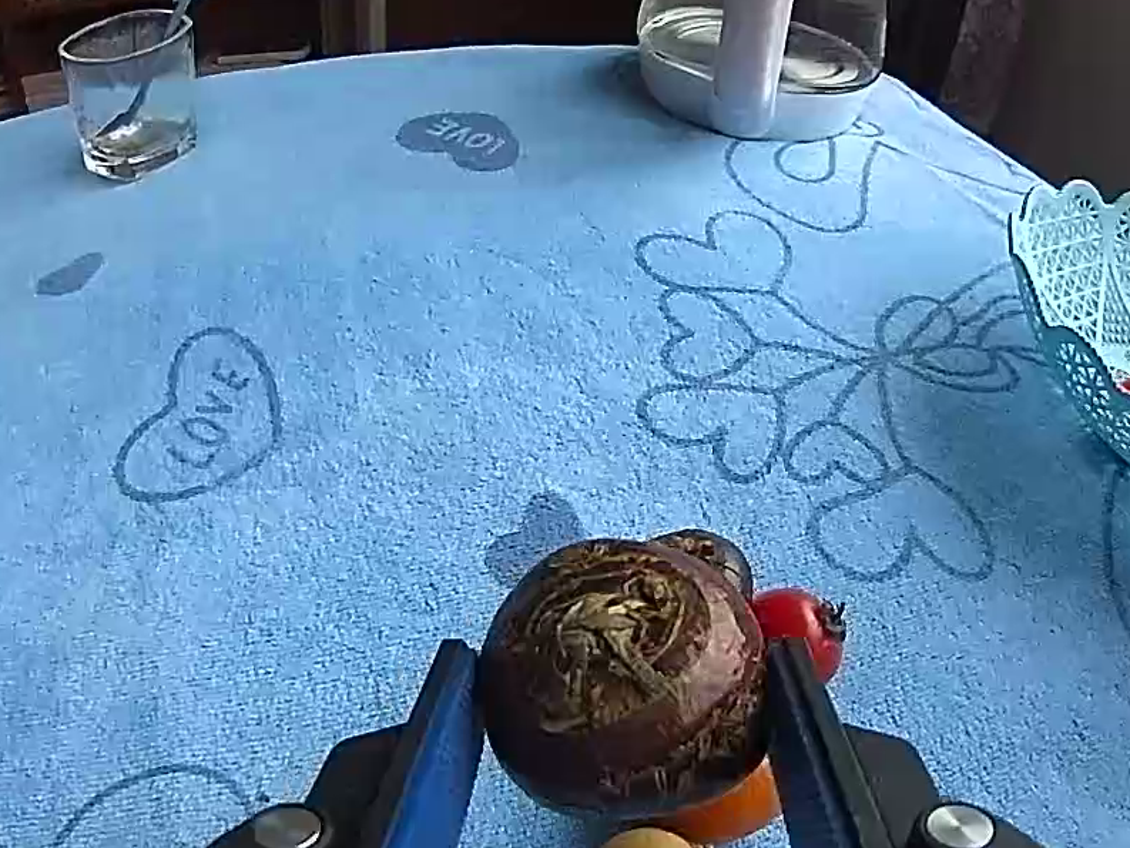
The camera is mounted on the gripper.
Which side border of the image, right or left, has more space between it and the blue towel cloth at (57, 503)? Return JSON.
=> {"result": "right"}
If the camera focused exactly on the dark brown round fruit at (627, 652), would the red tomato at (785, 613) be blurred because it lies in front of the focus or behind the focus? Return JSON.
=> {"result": "behind the focus"}
